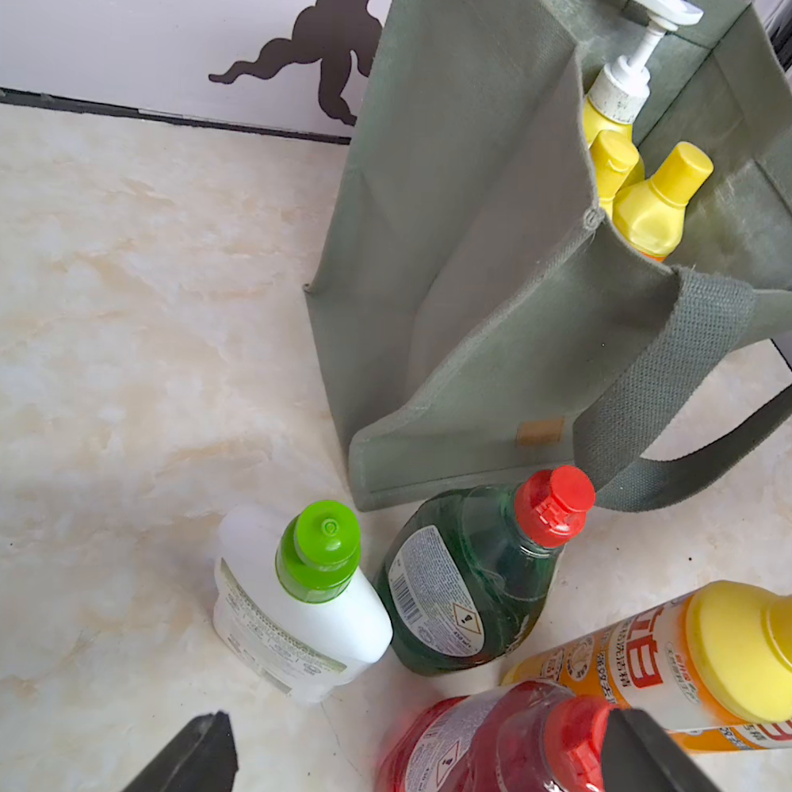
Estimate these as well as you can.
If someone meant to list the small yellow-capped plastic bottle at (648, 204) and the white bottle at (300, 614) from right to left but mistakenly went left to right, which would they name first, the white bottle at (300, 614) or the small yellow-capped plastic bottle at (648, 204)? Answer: the white bottle
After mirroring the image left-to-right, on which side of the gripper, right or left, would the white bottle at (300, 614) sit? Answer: right
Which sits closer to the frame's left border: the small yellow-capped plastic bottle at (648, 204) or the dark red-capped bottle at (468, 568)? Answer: the dark red-capped bottle
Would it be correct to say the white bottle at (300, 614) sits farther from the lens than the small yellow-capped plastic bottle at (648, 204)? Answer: no
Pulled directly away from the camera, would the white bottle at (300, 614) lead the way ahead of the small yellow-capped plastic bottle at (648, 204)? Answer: no
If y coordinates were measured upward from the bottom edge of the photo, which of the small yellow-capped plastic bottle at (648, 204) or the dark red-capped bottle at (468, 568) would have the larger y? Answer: the small yellow-capped plastic bottle
